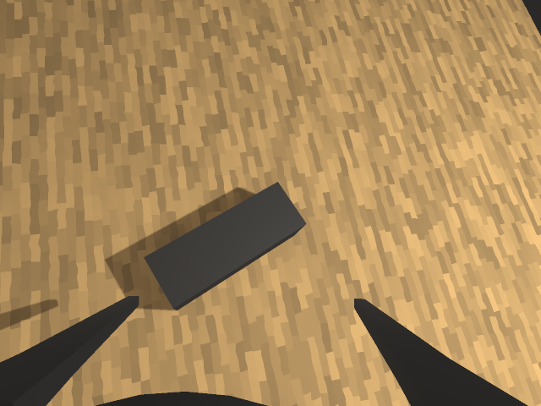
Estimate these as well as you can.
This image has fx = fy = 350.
> Camera distance of the block located at x=224, y=245?
(A) 50.3 in (B) 25.3 in (C) 12.7 in
(C)
> Camera distance of the spot at x=196, y=352?
(A) 13.2 in (B) 28.7 in
(A)
> Camera distance of the spot at x=527, y=49?
(A) 10.8 in (B) 47.2 in (C) 22.6 in
(C)
> Camera distance of the spot at x=516, y=91?
(A) 21.1 in (B) 9.7 in
(A)
> Camera distance of the spot at x=379, y=149?
(A) 17.9 in (B) 4.6 in (C) 9.1 in (D) 35.1 in
(A)
> Camera distance of the spot at x=11, y=58?
(A) 15.7 in (B) 26.7 in (C) 45.6 in (D) 77.8 in
(A)
> What's the range from the camera to the spot at x=371, y=167?
(A) 28.4 in (B) 17.4 in
(B)
